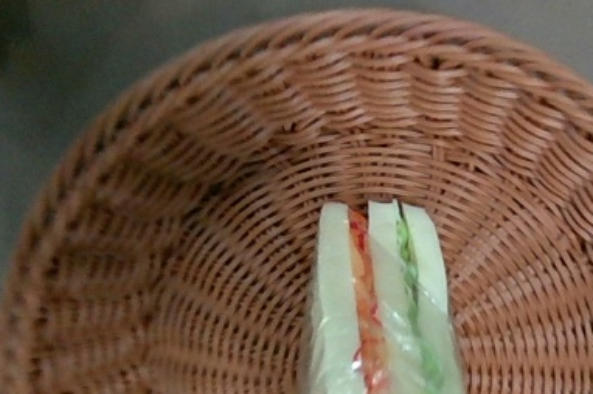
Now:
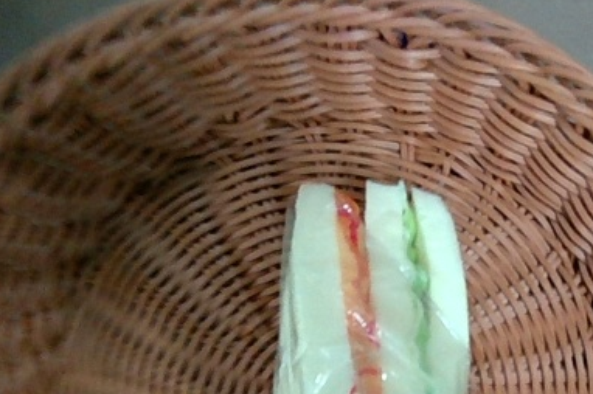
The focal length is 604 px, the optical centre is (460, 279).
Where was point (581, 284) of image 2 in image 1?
[588, 262]
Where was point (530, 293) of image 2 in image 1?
[544, 271]
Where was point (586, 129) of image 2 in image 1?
[588, 133]
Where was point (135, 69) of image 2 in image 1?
[217, 93]
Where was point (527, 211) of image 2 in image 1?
[540, 201]
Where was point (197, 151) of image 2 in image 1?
[261, 156]
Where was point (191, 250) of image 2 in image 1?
[259, 240]
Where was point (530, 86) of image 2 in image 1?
[541, 98]
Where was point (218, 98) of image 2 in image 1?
[279, 113]
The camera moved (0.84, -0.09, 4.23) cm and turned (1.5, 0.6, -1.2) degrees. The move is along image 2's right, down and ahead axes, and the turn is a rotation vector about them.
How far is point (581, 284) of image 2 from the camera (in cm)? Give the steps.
In image 1: (588, 262)
Lens distortion: small
With the camera's turn undone = (588, 262) rotated by (-1.5, -0.6, 1.2) degrees = (582, 280)
Parallax in y = 280 - 284 = -4 px, too small to triangulate
Depth: about 24.2 cm
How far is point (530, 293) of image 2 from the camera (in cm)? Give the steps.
In image 1: (544, 271)
Lens distortion: small
With the camera's turn undone = (544, 271) rotated by (-1.5, -0.6, 1.2) degrees = (538, 289)
Parallax in x = 538 - 530 = 8 px, too small to triangulate
Depth: about 24.4 cm
